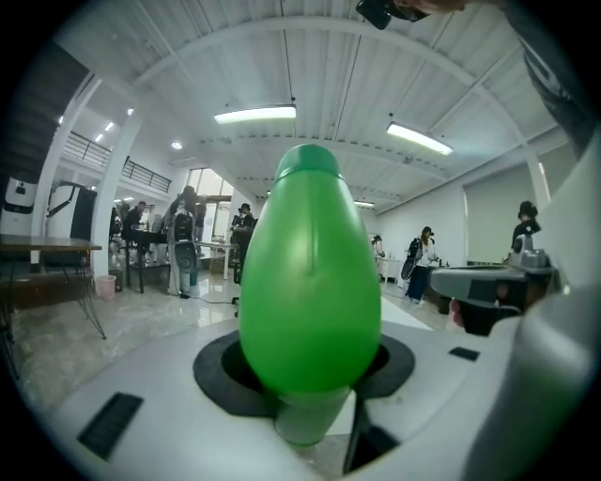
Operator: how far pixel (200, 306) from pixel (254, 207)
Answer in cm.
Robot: 462cm
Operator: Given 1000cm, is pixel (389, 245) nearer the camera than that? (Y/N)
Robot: Y
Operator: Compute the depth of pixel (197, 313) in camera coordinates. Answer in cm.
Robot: 135cm
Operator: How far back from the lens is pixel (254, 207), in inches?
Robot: 216in
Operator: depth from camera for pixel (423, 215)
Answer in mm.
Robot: 3489mm
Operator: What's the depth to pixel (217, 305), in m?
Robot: 1.66m
